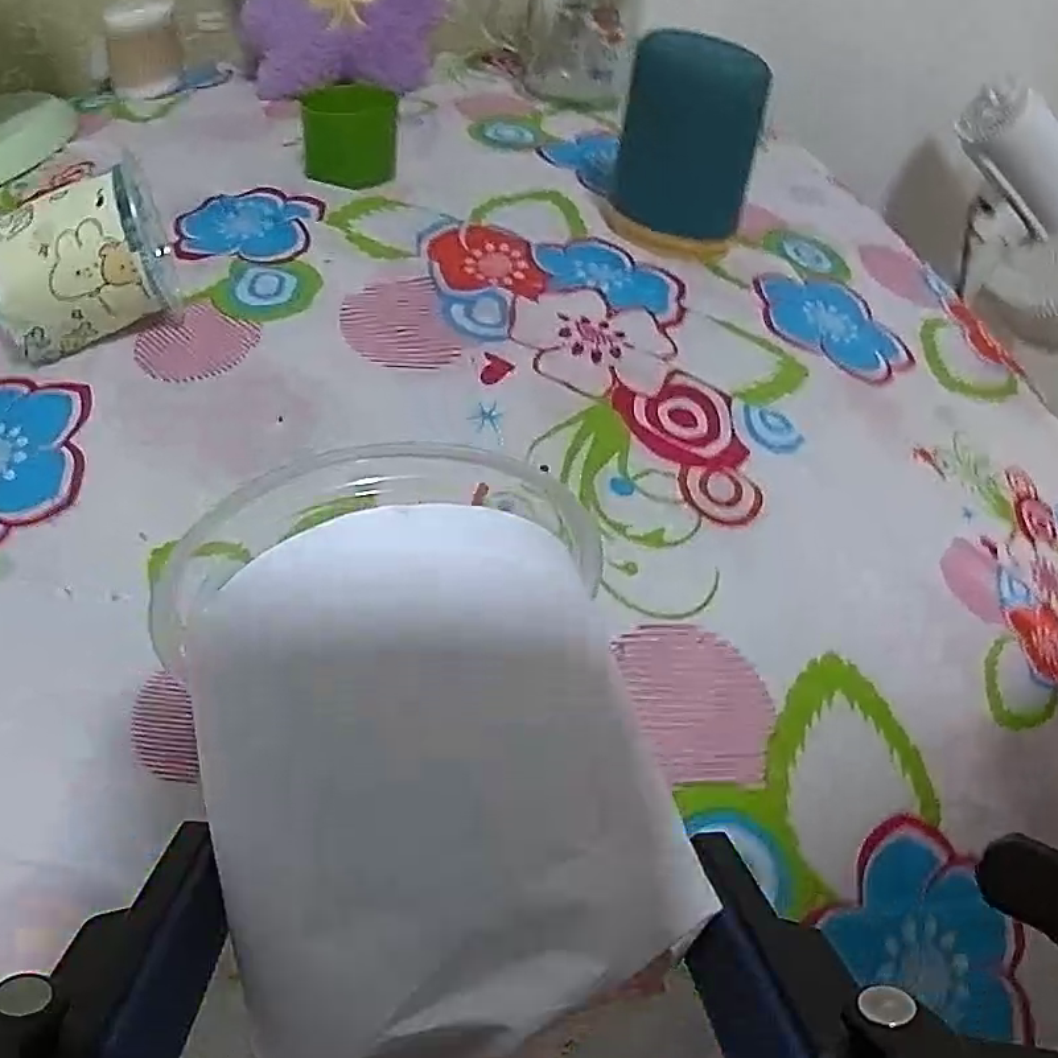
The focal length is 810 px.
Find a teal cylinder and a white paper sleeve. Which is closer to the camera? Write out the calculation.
Teal cylinder: at (686, 134), depth: about 30.5 cm
White paper sleeve: at (425, 760), depth: about 9.8 cm
Comparison: 9.8 < 30.5
Answer: white paper sleeve
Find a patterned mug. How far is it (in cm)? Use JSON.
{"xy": [71, 266], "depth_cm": 25.6}
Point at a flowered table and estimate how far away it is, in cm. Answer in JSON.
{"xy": [42, 628], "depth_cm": 22.6}
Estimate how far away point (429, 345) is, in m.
0.303
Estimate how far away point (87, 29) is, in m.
0.444
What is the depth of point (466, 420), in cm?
28.0
